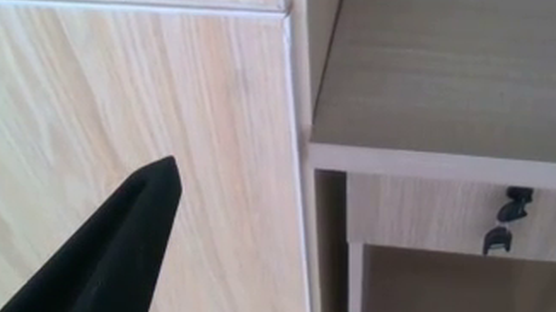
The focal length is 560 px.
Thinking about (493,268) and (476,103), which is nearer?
(476,103)

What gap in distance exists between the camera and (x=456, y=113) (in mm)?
456

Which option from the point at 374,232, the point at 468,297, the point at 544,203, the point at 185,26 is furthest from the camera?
the point at 468,297

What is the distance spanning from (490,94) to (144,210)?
42.0cm

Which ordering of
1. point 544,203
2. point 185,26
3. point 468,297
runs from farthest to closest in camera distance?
point 468,297, point 544,203, point 185,26

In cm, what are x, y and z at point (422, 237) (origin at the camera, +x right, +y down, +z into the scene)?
(13.9, 7.9, 51.7)

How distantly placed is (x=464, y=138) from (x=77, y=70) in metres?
0.302

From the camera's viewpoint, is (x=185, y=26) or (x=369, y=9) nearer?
(x=185, y=26)

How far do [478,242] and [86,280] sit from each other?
469 millimetres

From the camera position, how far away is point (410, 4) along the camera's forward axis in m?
0.573

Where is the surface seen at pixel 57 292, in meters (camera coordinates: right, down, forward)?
(-0.035, 0.022, 0.092)

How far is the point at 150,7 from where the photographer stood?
1.256 feet

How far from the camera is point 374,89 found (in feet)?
1.590

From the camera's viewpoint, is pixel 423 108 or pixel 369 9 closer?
pixel 423 108

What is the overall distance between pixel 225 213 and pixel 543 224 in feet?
0.962

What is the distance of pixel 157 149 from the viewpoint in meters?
0.479

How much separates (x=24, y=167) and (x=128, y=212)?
18.49 inches

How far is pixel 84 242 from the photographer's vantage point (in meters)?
0.102

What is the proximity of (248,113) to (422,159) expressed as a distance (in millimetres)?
140

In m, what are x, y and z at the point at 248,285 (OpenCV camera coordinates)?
(-0.032, 0.146, 0.620)

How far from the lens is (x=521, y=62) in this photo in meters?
0.496

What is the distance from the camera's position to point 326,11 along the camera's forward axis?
0.482 m

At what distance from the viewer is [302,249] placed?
55.3cm
